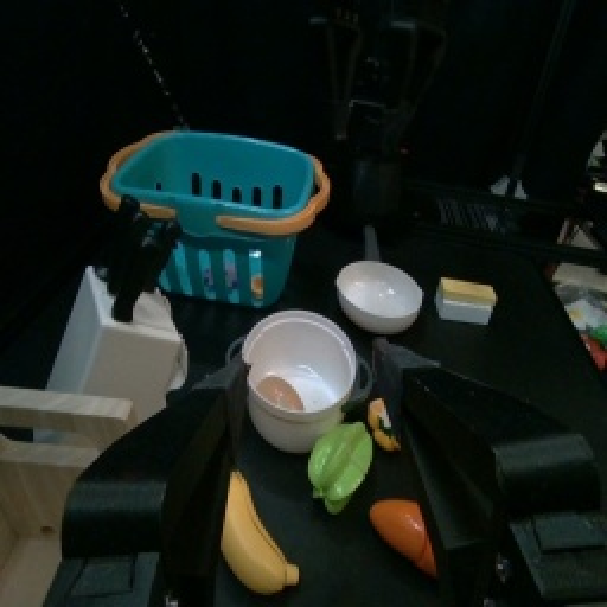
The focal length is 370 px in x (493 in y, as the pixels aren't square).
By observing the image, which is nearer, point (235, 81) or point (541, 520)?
point (541, 520)

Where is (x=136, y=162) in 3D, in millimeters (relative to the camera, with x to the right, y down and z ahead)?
(-237, -152, 519)

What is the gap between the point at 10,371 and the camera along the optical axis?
1.419ft

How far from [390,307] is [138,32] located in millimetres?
623

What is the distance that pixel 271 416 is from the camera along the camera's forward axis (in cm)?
35.5

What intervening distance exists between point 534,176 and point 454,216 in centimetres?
26.1

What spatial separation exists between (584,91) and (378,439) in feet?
2.75

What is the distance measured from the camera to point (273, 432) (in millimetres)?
363

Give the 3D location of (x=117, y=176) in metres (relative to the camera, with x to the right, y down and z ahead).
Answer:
(-0.239, -0.124, 0.469)

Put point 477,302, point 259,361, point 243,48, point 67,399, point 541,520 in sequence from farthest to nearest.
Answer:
point 243,48
point 477,302
point 259,361
point 67,399
point 541,520

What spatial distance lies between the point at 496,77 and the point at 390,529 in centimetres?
85.5

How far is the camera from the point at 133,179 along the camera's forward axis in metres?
0.51

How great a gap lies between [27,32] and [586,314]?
1.27 meters

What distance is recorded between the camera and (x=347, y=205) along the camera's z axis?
0.73m

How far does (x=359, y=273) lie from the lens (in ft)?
1.91

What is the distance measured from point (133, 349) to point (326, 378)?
220mm

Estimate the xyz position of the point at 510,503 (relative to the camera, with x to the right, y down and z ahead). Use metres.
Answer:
(0.040, 0.028, 0.071)

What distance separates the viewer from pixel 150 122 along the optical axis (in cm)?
78.8

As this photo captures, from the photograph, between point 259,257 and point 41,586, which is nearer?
point 41,586

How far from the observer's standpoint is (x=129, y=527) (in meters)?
0.07

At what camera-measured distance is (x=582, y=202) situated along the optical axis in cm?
92.4

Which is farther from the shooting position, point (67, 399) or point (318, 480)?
point (318, 480)

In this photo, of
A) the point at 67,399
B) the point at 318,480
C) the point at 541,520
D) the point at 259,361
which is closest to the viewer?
the point at 541,520
